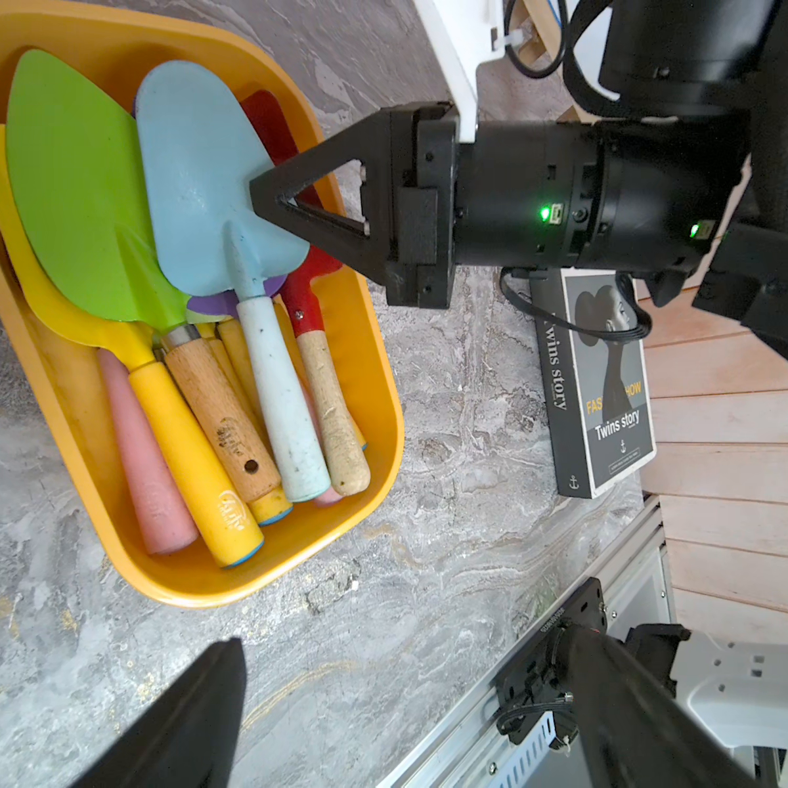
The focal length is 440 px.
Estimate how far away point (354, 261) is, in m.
0.20
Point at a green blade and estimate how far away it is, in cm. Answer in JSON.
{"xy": [76, 171], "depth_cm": 17.9}
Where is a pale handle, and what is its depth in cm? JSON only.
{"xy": [295, 444], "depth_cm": 23.0}
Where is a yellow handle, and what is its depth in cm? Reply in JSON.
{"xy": [220, 513], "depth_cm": 21.6}
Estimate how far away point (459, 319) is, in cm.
40.4
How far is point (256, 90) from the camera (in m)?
0.22
